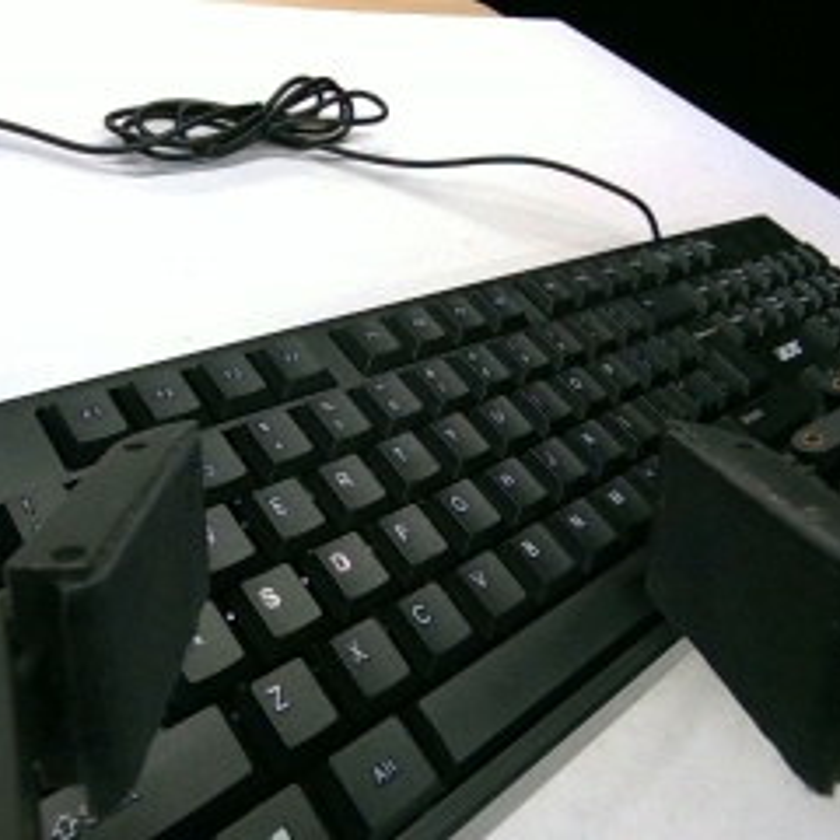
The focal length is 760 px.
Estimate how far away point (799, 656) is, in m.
0.073
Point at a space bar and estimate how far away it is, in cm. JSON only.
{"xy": [470, 712], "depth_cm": 15.6}
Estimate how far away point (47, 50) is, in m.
0.338
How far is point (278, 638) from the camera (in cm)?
15.2
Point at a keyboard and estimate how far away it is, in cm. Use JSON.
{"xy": [435, 428], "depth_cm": 20.6}
